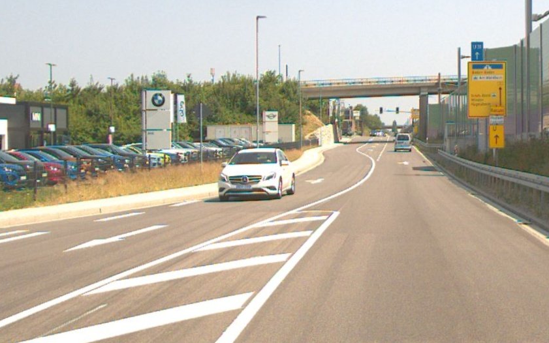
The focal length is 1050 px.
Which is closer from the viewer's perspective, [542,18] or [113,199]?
[113,199]

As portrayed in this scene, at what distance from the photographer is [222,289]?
35.5ft

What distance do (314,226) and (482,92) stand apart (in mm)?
32319

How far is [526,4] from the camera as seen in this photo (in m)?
49.9

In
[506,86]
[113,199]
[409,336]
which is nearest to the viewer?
[409,336]

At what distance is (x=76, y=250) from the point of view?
1651cm

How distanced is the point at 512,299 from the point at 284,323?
8.50 feet

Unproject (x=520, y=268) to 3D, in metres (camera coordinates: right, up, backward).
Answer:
(3.00, -1.14, -12.69)

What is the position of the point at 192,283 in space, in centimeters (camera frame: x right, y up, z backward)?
(-86, -114, -1159)

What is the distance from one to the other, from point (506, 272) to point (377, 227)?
7.32m

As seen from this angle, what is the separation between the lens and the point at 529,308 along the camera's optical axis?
30.8ft

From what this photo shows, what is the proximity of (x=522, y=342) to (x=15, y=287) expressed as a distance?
631cm

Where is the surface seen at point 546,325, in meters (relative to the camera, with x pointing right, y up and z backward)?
(2.25, -1.23, -8.61)

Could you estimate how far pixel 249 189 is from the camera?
3123 cm

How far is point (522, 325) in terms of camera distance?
340 inches

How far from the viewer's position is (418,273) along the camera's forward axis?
39.6 ft

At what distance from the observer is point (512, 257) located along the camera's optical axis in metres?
13.9

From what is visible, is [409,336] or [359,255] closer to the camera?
[409,336]

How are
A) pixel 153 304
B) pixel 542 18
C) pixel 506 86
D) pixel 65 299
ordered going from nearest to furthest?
pixel 153 304
pixel 65 299
pixel 542 18
pixel 506 86

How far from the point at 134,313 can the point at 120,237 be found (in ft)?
30.7

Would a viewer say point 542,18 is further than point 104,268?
Yes

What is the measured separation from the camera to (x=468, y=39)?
49957 millimetres

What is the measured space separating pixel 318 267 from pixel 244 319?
13.0 feet
